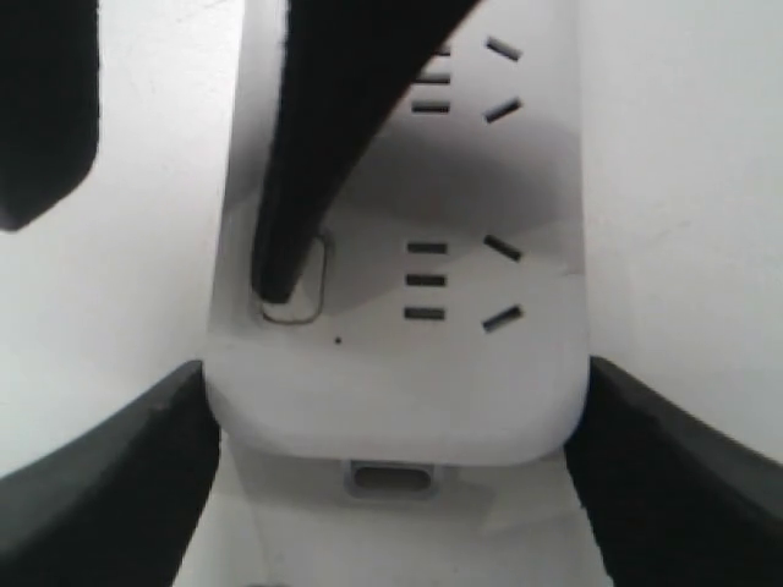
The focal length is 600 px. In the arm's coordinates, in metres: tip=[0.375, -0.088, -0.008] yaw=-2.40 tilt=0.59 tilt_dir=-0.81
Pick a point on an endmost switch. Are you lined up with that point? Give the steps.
Endmost switch: pixel (313, 300)
Going straight down, the gripper lands at: (397, 426)
Offset right in the image ≈ -0.014 m
Offset up in the image ≈ 0.021 m
Image right, in the arm's axes = (cos(yaw), sin(yaw)) = (cos(-2.40), sin(-2.40)) = (-0.737, -0.675)
Image up, in the arm's axes = (-sin(yaw), cos(yaw)) = (0.675, -0.737)
Move = offset right * image right + offset up * image up = -0.014 * (-0.737, -0.675) + 0.021 * (0.675, -0.737) = (0.024, -0.006) m
Goal = tip + move = (0.375, -0.088) + (0.024, -0.006) = (0.399, -0.094) m
Length of the move = sqrt(0.024^2 + (-0.006)^2) = 0.025 m
Lined up (within 0.02 m)? 0.025 >= 0.02, so no
